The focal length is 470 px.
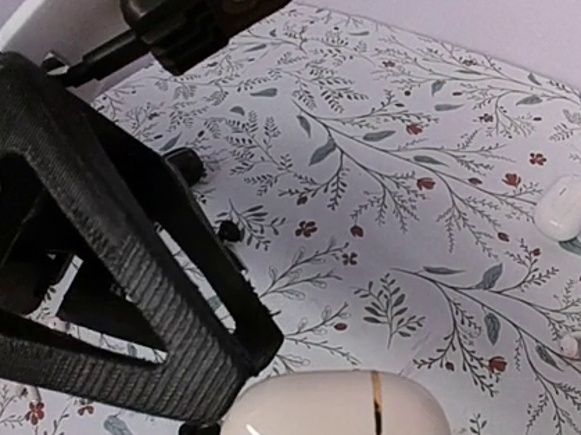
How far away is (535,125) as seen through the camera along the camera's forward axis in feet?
1.325

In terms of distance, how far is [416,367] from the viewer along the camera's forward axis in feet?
0.889

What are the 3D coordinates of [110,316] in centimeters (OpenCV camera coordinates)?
(-6.2, 3.3, 15.1)

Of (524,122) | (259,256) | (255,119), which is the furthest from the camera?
(255,119)

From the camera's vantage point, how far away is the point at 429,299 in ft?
0.988

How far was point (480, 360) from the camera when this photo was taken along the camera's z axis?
0.870 feet

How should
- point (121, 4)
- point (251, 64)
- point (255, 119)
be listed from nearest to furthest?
point (121, 4)
point (255, 119)
point (251, 64)

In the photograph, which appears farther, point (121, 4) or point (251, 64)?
point (251, 64)

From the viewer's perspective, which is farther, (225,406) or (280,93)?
(280,93)

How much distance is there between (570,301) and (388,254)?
0.441 feet

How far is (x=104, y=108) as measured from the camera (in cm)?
56.0

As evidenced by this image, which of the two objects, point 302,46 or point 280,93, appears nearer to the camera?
point 280,93

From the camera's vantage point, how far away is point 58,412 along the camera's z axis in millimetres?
289

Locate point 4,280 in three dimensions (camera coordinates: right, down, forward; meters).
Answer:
(-0.081, 0.016, 0.116)

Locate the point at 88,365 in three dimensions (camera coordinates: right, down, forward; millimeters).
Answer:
(-40, 28, 84)

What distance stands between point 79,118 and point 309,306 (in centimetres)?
24.6

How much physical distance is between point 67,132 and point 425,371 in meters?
0.249

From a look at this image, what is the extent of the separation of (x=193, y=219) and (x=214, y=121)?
35.4 cm

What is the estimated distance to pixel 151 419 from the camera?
27.7 cm

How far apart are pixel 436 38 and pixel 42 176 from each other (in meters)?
0.558

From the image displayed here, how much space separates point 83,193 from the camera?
0.082m

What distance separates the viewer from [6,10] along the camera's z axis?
500mm

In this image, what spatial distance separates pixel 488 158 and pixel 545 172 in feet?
0.169
